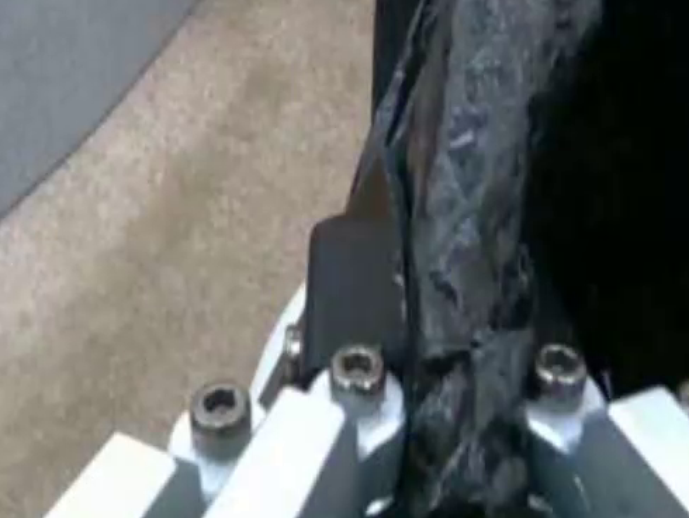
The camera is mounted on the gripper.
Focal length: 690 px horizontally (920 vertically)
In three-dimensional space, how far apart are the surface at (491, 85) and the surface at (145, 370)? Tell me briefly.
Around 17.4 in, point to point.

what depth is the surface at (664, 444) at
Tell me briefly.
3.3 in or so.

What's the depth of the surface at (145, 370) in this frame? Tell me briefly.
Estimated at 20.0 in.

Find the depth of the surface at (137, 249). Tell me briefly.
It's about 21.8 in away.

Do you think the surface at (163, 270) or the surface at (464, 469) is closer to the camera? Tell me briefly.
The surface at (464, 469) is in front.

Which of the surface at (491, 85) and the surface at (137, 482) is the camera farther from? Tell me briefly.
That would be the surface at (491, 85).

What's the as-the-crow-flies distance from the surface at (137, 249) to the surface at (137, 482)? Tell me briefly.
Close to 19.4 in.

